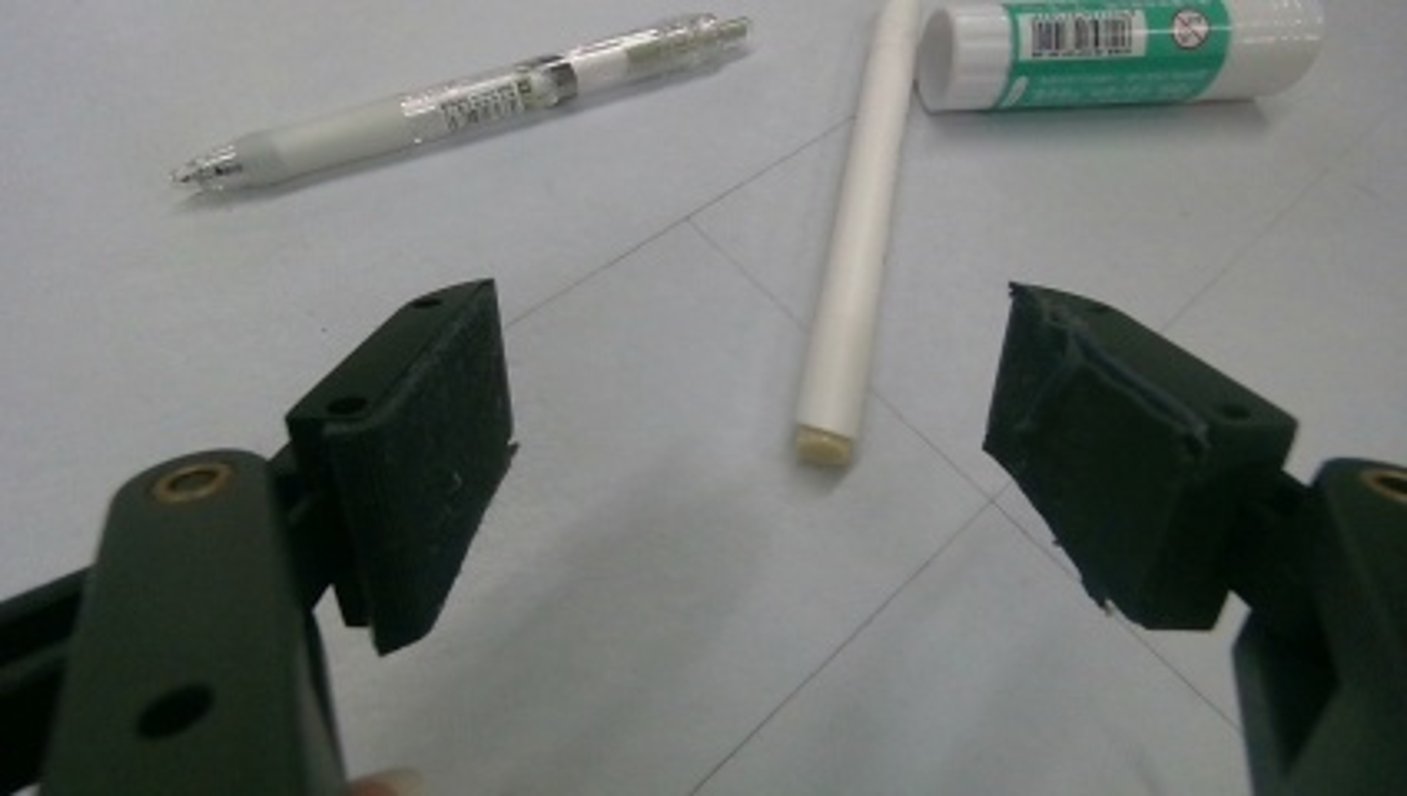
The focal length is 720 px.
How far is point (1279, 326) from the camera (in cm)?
16.2
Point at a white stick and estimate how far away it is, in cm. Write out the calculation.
Location: (841, 326)
Edge pixels: (835, 227), (887, 236)
Size in pixels = sqrt((887 - 835)^2 + (236 - 227)^2) = 53 px
Physical size ≈ 1.2 cm
Depth = focal length * physical size / size in pixels = 720 * 1.2 / 53 = 16.3 cm
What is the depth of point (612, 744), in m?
0.115
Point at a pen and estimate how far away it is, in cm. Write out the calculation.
Location: (452, 107)
Edge pixels: (454, 81), (468, 132)
Size in pixels = sqrt((468 - 454)^2 + (132 - 81)^2) = 53 px
Physical size ≈ 1.3 cm
Depth = focal length * physical size / size in pixels = 720 * 1.3 / 53 = 17.7 cm
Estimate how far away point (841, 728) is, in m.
0.117
